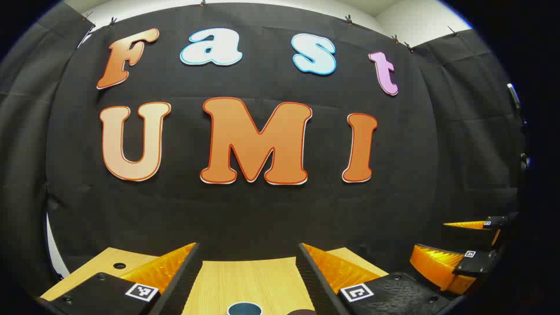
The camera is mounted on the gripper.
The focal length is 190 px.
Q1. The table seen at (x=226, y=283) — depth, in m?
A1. 0.501 metres

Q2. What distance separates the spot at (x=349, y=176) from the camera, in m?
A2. 0.697 metres

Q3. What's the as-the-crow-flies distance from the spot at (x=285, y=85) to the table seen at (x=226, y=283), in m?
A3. 0.839 metres

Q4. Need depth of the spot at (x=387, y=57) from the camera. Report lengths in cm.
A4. 77.0 centimetres

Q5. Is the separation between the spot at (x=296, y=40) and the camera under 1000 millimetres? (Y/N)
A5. Y

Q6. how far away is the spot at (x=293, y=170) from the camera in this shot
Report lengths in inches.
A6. 25.8 inches

